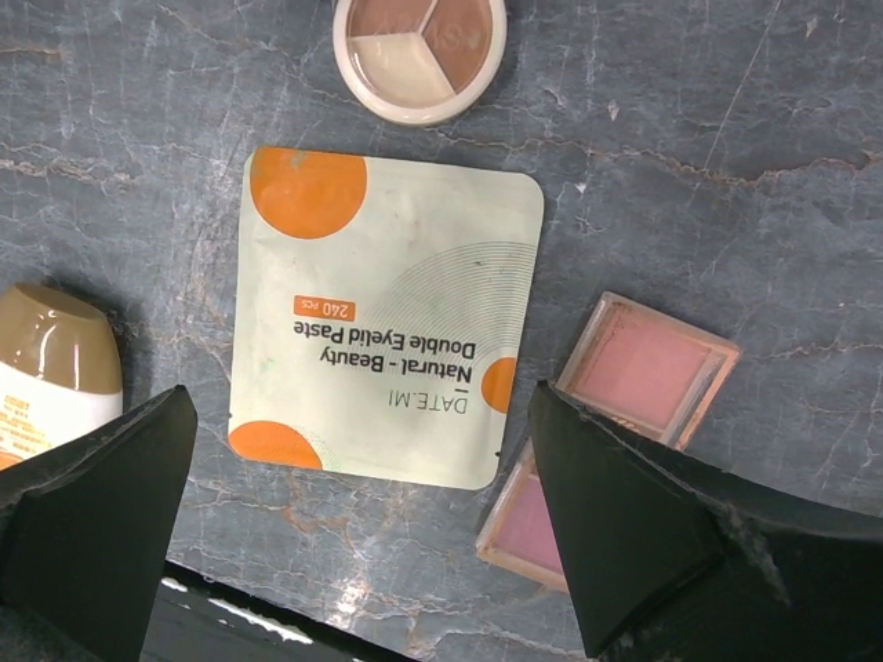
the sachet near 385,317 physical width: 3.9in
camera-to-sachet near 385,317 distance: 8.0in
